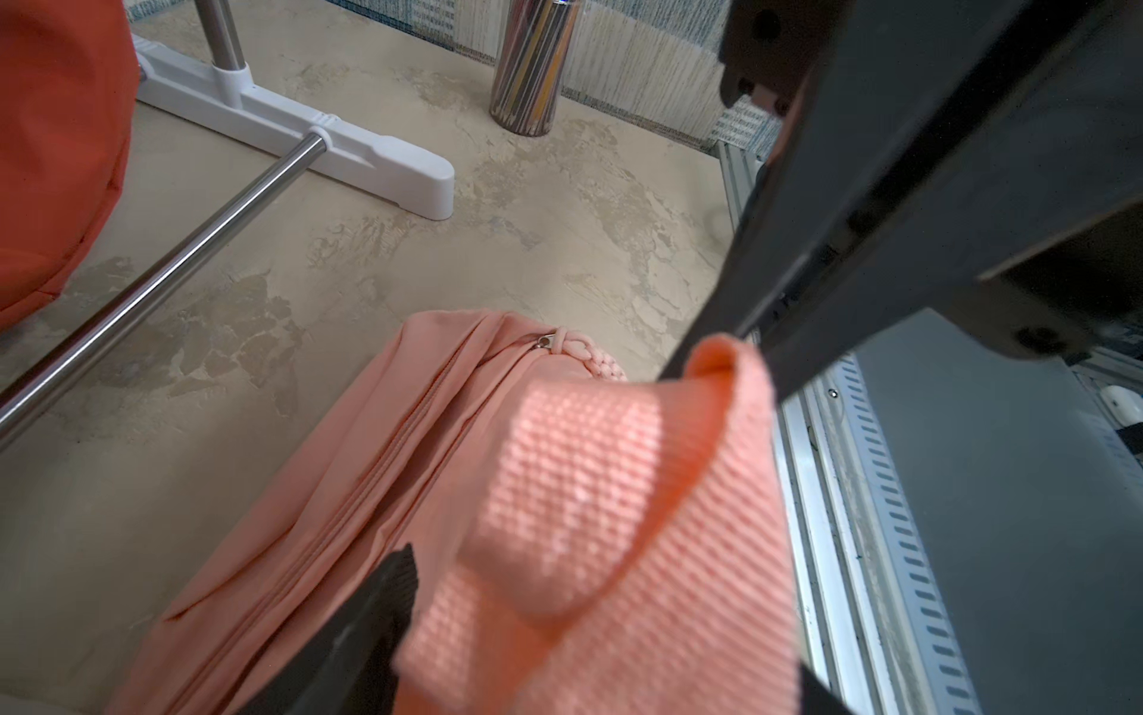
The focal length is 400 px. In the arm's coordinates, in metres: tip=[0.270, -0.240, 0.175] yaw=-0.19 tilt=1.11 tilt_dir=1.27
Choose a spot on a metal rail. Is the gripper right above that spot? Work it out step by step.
Metal rail: pixel (128, 304)
Going straight down, the gripper lands at: (489, 623)
Error right in the picture ≈ -0.221 m
Error up in the picture ≈ 0.136 m
Picture right, in the arm's axes = (cos(yaw), sin(yaw)) = (cos(-0.19), sin(-0.19)) = (0.982, -0.189)
Picture up, in the arm's axes = (-sin(yaw), cos(yaw)) = (0.189, 0.982)
Move = error right × picture right + error up × picture up = -0.221 × (0.982, -0.189) + 0.136 × (0.189, 0.982) = (-0.191, 0.175) m
Target = tip + move = (0.270, -0.240) + (-0.191, 0.175) = (0.079, -0.065) m
Length of the move = √((-0.191)² + 0.175²) = 0.259 m
Lined up (within 0.02 m)? 0.259 ≥ 0.02, so no
